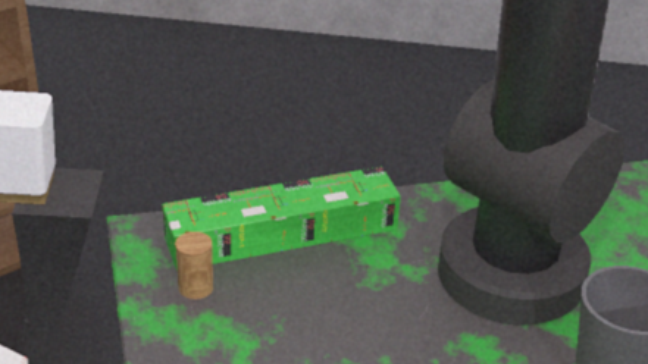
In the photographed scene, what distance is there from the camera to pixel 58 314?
472mm

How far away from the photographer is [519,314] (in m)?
0.869

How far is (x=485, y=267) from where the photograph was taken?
88.1 centimetres

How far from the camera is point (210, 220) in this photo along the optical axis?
912 millimetres

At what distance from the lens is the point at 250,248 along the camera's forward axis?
0.929 m

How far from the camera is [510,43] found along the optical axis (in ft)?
2.524
